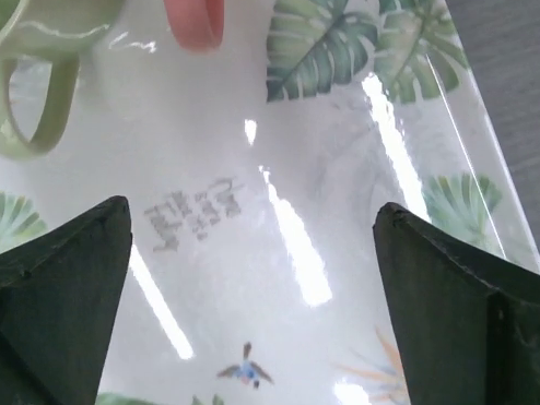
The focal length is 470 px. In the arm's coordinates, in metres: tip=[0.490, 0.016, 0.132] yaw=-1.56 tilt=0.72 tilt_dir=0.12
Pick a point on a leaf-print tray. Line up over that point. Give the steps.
Leaf-print tray: at (258, 141)
Spot straight below the gripper: (274, 158)
Gap right in the image ≈ -0.008 m
Gap up in the image ≈ 0.009 m
Image right, in the arm's axes = (cos(yaw), sin(yaw)) = (cos(-1.56), sin(-1.56)) = (0.011, -1.000)
Image up, in the arm's axes = (-sin(yaw), cos(yaw)) = (1.000, 0.011)
Move = gap right · image right + gap up · image up = -0.008 · (0.011, -1.000) + 0.009 · (1.000, 0.011) = (0.009, 0.008) m
New position = tip + move = (0.490, 0.016) + (0.009, 0.008) = (0.499, 0.024) m
Distance to move = √(0.009² + 0.008²) = 0.012 m
Lined up already (within 0.02 m)? 0.012 < 0.02, so yes
